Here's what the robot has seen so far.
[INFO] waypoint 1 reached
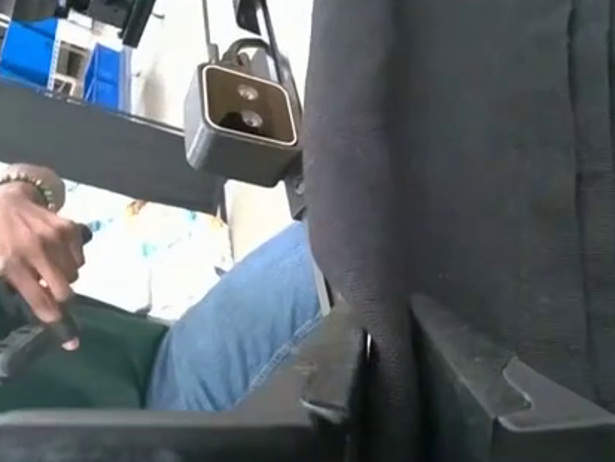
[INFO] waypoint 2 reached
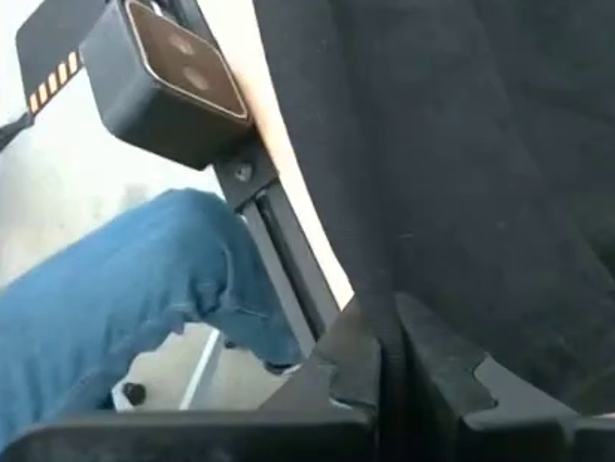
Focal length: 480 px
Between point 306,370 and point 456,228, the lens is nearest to point 306,370.
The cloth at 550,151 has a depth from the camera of 14.3 centimetres.
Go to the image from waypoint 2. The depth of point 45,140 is 154.1 centimetres.
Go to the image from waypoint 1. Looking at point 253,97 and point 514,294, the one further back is point 253,97.
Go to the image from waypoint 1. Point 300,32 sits 25.9 centimetres from the camera.
